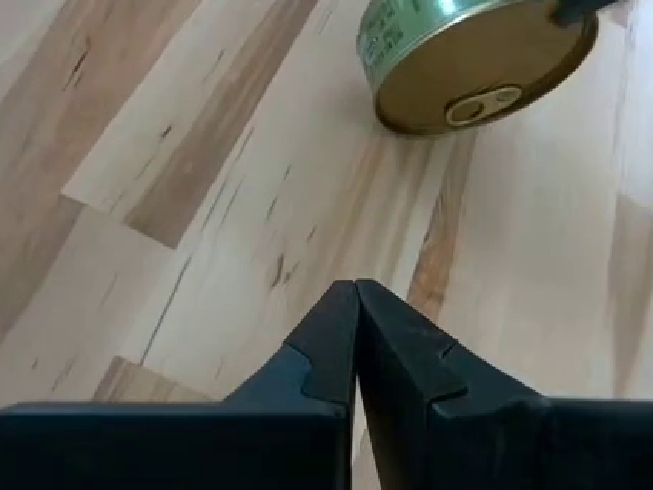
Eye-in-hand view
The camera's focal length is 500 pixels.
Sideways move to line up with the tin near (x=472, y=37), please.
Right: 4 centimeters.
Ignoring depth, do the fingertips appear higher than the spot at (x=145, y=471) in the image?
Yes.
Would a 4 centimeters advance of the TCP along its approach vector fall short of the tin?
Yes.
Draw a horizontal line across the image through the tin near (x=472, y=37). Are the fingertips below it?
Yes.
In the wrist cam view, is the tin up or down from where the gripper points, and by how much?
Up: 6 centimeters.
